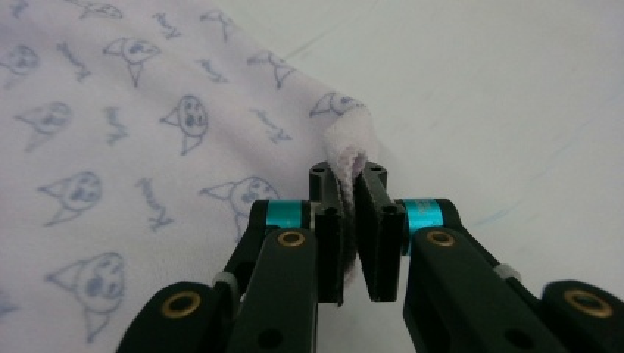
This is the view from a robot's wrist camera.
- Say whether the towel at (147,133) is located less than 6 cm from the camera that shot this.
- no
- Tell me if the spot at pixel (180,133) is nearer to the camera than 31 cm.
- yes
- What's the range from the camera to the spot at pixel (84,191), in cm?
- 13.8 cm
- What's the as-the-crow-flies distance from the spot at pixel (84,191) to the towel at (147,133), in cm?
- 3.9 cm
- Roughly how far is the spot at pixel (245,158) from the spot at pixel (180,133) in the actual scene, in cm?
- 3.9 cm
